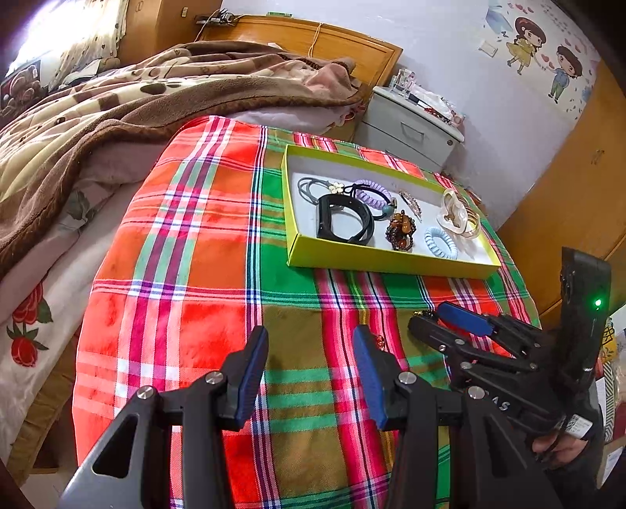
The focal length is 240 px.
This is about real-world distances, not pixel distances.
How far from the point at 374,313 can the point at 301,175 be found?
17.6 cm

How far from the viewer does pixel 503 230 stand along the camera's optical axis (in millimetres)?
1110

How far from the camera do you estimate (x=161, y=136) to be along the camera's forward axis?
11.65 inches

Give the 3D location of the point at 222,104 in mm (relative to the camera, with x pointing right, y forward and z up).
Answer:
(-175, 379, 332)

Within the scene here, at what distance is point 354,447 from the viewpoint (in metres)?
0.119

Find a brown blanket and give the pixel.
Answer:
[117, 102]

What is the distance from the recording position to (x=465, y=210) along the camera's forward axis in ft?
0.845

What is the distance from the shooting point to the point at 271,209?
21.9 cm

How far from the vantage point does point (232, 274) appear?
6.48 inches

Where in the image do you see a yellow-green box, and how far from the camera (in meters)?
[372,262], 0.192 meters

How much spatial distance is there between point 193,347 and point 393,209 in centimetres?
23.9

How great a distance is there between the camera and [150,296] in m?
0.134

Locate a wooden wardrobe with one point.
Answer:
(567, 196)

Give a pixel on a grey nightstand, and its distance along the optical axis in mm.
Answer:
(411, 121), 734 mm

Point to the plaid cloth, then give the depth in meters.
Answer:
(188, 274), 0.153 meters

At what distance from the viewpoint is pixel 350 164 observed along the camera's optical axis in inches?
10.85

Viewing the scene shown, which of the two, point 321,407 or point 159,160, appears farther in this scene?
point 159,160

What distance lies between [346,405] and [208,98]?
1.749 feet

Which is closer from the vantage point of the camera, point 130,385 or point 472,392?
point 472,392

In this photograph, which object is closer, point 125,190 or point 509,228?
point 125,190

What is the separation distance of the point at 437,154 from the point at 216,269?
947mm

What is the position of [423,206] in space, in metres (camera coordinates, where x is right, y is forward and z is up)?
(0.167, 0.317, 0.091)
